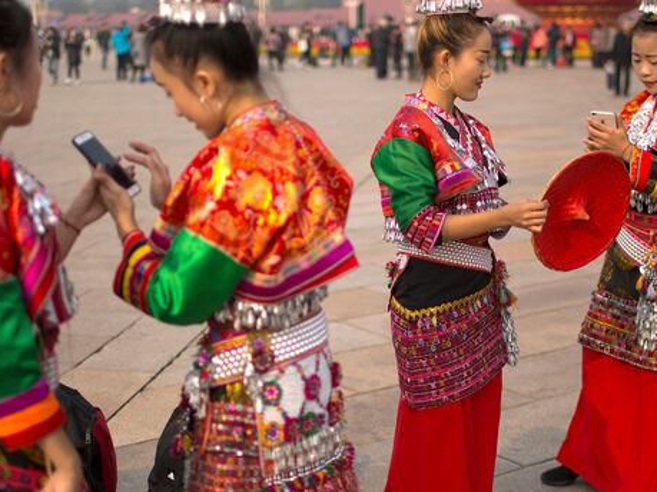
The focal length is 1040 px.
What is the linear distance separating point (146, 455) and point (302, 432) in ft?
6.77

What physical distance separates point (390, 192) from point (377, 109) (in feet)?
53.2

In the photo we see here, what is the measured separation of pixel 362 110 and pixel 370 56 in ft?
56.5

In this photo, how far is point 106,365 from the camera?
5.28 meters

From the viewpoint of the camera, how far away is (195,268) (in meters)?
2.01

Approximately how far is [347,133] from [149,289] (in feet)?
43.0

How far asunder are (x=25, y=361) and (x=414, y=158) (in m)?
1.53

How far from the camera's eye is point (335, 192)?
229cm

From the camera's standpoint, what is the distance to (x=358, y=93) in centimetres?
2314

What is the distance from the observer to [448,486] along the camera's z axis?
3.24 m

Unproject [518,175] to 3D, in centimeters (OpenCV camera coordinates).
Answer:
(201, -75, 1104)

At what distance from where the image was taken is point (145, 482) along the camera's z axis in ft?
12.9

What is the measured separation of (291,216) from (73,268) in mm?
5434

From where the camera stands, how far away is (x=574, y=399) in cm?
489

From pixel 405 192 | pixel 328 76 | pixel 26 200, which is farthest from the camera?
pixel 328 76

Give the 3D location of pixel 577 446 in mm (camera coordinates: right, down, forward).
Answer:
(955, 772, 3998)

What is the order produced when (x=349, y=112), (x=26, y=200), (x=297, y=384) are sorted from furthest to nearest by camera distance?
1. (x=349, y=112)
2. (x=297, y=384)
3. (x=26, y=200)

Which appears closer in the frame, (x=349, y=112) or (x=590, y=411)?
(x=590, y=411)

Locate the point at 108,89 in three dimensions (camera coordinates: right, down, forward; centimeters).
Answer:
(-543, -386, 2565)

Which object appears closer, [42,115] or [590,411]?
[590,411]

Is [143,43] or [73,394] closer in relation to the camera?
[143,43]

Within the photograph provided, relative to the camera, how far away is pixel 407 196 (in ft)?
9.91

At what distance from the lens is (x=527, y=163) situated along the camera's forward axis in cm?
1187
